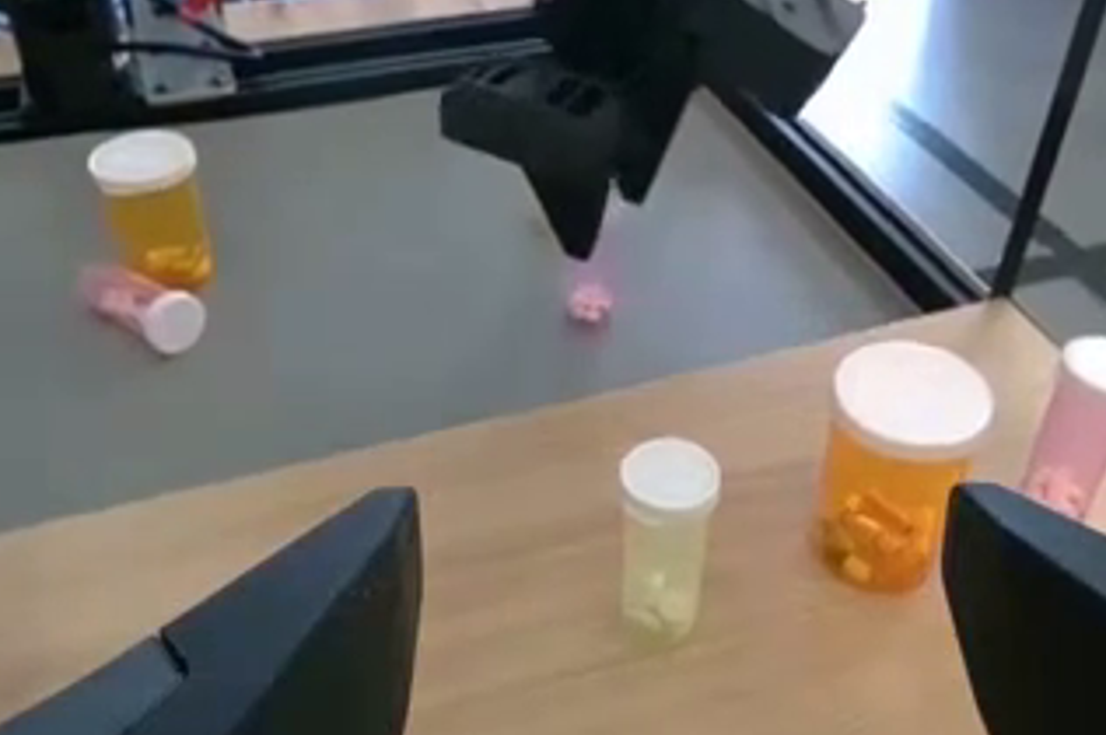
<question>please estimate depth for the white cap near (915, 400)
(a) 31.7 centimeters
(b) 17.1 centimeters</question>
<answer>(a) 31.7 centimeters</answer>
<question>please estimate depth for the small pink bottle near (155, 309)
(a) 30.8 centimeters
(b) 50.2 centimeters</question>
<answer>(b) 50.2 centimeters</answer>
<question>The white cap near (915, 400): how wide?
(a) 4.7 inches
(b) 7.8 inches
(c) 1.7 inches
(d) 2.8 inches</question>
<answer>(c) 1.7 inches</answer>
